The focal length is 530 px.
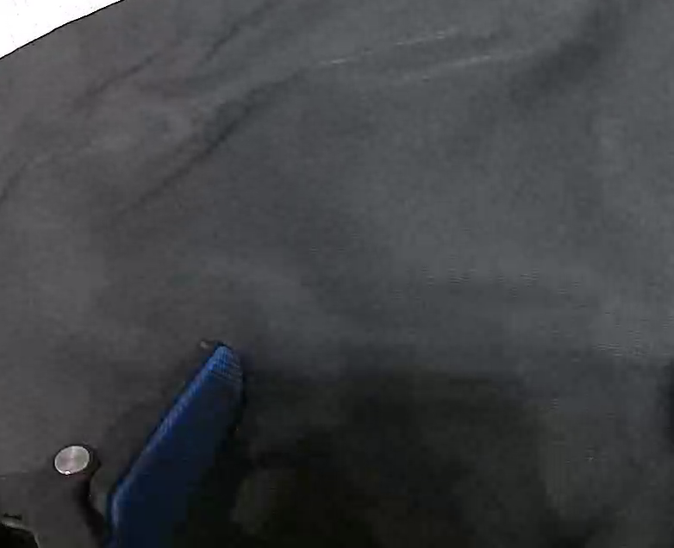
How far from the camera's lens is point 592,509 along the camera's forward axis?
0.10 metres

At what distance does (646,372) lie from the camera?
0.10 meters

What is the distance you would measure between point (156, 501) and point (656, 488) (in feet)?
0.32

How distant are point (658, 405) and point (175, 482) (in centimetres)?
10.1

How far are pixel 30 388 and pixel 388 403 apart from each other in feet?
0.36

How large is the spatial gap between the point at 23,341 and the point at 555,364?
0.15m

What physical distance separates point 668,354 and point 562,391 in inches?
1.05

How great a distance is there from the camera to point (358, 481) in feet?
0.37

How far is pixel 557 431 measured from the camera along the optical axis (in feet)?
0.34

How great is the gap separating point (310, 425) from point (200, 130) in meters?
0.09

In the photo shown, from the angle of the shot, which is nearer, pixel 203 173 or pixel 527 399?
pixel 527 399

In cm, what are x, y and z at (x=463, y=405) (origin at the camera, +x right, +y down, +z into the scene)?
(2.7, 3.0, 11.2)

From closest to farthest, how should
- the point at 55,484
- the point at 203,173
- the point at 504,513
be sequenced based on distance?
the point at 55,484
the point at 504,513
the point at 203,173

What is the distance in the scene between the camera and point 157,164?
155mm

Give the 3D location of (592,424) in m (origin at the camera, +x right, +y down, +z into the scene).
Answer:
(0.053, 0.035, 0.103)

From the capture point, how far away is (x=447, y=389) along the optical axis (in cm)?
11.5

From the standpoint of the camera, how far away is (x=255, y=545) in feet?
0.37

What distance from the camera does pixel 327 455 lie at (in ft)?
0.38

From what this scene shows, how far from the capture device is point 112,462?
0.08 m

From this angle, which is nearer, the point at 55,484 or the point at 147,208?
the point at 55,484

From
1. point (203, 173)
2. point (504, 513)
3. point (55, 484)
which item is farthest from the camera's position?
point (203, 173)

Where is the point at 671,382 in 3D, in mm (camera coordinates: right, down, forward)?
(73, 27, 100)
